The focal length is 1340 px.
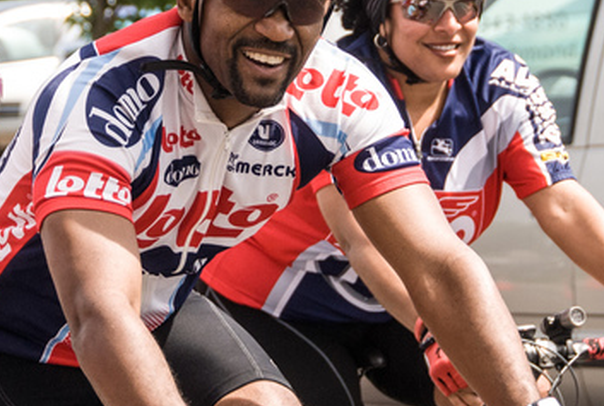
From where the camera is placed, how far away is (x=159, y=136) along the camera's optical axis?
2560mm

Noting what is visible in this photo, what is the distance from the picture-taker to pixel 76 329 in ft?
7.53

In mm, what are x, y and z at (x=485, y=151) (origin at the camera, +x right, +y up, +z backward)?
(504, 142, -3711)

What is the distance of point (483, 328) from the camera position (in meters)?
2.66

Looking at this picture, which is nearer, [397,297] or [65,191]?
[65,191]

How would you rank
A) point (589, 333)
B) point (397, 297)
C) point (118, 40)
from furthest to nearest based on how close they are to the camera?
point (589, 333), point (397, 297), point (118, 40)

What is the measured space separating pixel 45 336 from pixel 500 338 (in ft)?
3.03

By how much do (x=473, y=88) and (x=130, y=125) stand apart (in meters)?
1.49

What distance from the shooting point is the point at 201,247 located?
2.85 m

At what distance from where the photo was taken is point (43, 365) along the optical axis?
2788 mm

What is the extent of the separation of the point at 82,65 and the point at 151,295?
0.56 meters

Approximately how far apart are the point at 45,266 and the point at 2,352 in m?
0.23

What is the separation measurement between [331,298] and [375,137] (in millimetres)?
953

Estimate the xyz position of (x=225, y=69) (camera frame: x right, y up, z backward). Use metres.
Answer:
(-0.15, 0.26, -2.57)

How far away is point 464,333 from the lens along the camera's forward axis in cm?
268

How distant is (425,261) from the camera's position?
2738 millimetres

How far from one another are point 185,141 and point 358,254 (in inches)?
32.9

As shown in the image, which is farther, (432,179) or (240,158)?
(432,179)

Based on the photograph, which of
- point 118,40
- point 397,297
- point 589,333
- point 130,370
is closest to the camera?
point 130,370

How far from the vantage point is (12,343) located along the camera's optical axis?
109 inches

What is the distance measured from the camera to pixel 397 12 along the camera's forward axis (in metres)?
3.75

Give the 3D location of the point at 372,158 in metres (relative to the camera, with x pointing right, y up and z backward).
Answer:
(0.15, 0.09, -2.80)
